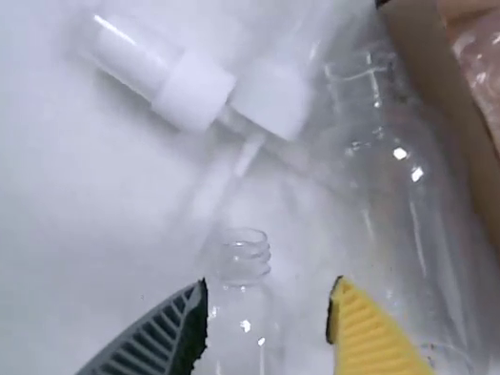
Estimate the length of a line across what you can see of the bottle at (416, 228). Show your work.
Physical span ≈ 4.7 cm
Opposite edges: (346, 249), (470, 212)
Span in the image = √((470 − 346)² + (249 − 212)²) = 129 px
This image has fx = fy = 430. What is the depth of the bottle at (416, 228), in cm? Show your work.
Depth = focal length × physical span ÷ span in the image = 430 × 4.7 ÷ 129 = 15.7 cm
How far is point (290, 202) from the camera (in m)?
0.164
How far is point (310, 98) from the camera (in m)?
0.152
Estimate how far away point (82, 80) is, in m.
0.155
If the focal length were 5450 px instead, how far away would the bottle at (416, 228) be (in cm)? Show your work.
Depth = focal length × physical span ÷ span in the image = 5450 × 4.7 ÷ 129 = 198.6 cm
